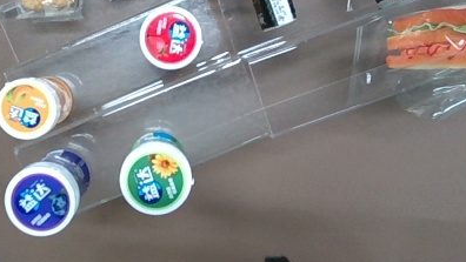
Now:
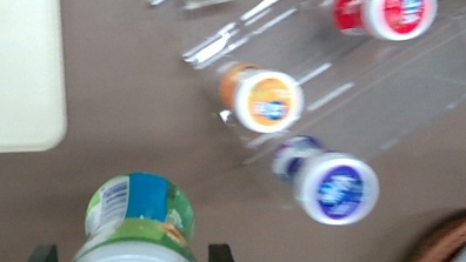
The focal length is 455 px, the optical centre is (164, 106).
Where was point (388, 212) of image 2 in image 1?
out of view
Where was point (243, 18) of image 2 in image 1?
[89, 39]
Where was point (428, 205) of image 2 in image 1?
out of view
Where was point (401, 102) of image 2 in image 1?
[245, 150]
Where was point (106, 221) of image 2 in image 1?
out of view
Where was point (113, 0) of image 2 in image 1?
out of view
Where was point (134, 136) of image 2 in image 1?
out of view
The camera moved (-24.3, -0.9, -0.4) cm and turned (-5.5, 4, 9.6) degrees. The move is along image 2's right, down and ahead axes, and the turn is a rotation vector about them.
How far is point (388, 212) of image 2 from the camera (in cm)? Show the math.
Same point in image 1: out of view, so can't triangulate
Depth by eye ~ 61.2 cm
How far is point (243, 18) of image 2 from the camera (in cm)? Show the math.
Same point in image 1: (89, 39)
Lens distortion: small
With the camera's turn undone = (89, 39) rotated by (5.5, -4, -9.6) degrees = (40, 9)
Parallax in x = 40 - 243 = -203 px
Pixels from centre = 40 - 164 = -124 px
Depth = (focal length * move right - pixels from centre * move ahead) / parallax = (455 * (-24.3) - (-124) * (-0.4)) / (-203) = (-11056.5 - 49.6) / (-203) = -11106.1 / (-203) = 54.7 cm
